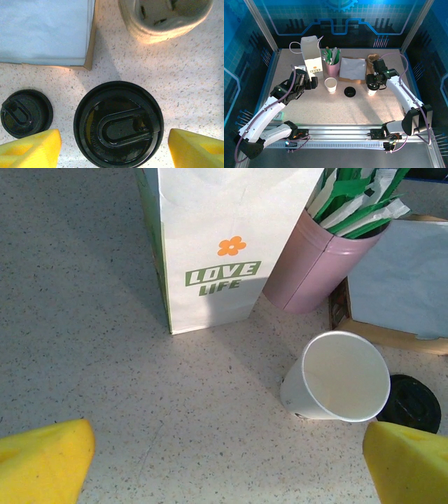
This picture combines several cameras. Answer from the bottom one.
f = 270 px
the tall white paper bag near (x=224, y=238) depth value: 21.6 cm
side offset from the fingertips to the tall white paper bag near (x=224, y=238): 0.4 cm left
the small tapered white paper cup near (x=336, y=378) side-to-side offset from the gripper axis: 13.4 cm right
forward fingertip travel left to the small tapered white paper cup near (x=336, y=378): 21.0 cm
